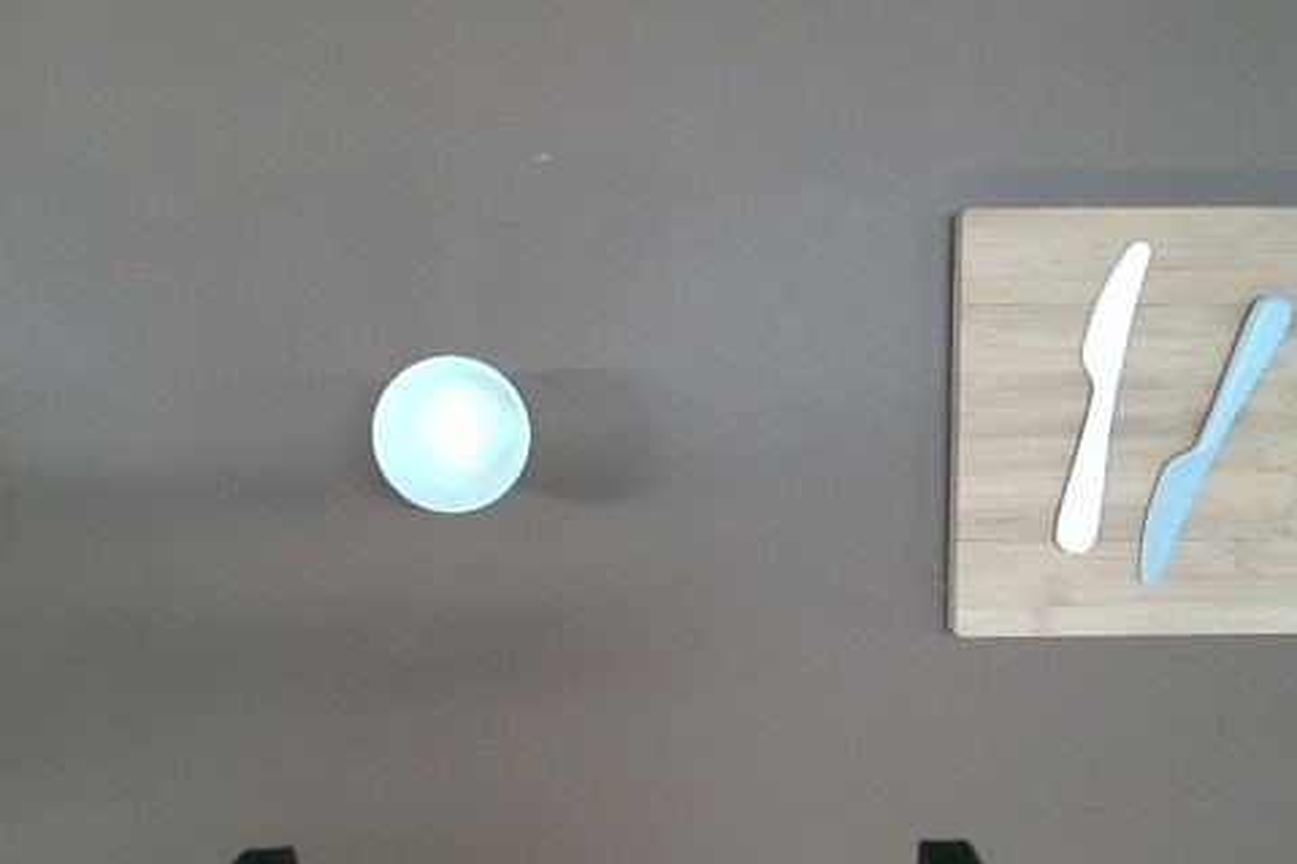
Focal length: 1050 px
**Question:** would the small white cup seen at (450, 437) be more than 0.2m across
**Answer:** no

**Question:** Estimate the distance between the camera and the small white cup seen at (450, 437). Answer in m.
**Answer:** 0.509m

